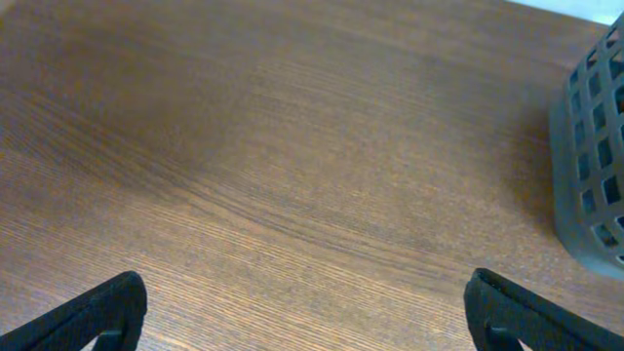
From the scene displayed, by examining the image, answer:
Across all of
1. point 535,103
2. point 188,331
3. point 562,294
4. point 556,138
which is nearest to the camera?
point 188,331

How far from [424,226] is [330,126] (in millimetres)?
137

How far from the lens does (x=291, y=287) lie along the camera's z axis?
0.857 ft

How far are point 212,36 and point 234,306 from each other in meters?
0.310

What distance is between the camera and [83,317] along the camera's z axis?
6.7 centimetres

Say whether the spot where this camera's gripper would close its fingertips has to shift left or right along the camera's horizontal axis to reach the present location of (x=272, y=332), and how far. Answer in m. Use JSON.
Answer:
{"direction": "left", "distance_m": 0.031}

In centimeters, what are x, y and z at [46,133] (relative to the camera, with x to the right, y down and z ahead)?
(-26.6, -4.3, 31.3)

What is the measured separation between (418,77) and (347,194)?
0.576 ft

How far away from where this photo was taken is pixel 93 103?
331 millimetres

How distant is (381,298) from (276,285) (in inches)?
3.45

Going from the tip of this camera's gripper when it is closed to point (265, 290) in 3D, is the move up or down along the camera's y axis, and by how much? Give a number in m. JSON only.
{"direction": "down", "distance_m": 0.059}

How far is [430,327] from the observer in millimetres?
253

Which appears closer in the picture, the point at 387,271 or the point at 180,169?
the point at 387,271

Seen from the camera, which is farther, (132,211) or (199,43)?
(199,43)

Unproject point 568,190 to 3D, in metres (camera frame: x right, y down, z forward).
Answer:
(0.233, 0.013, 0.285)

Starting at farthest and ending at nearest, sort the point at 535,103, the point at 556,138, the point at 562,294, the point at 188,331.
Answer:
1. the point at 535,103
2. the point at 556,138
3. the point at 562,294
4. the point at 188,331

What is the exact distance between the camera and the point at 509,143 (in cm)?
33.6

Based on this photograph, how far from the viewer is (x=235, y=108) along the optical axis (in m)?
0.338

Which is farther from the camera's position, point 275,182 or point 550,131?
point 550,131

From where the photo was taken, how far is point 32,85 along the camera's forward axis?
0.338 m

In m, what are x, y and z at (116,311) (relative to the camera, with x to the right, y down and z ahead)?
(-0.049, 0.034, 0.078)

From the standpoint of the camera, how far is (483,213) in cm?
29.9

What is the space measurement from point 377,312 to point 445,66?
0.960 feet

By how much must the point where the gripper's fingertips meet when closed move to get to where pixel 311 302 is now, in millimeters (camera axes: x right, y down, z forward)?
(0, 69, 162)

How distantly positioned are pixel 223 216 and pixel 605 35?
40.2cm

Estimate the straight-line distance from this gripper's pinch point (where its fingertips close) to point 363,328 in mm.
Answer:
182

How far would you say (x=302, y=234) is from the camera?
28.1 centimetres
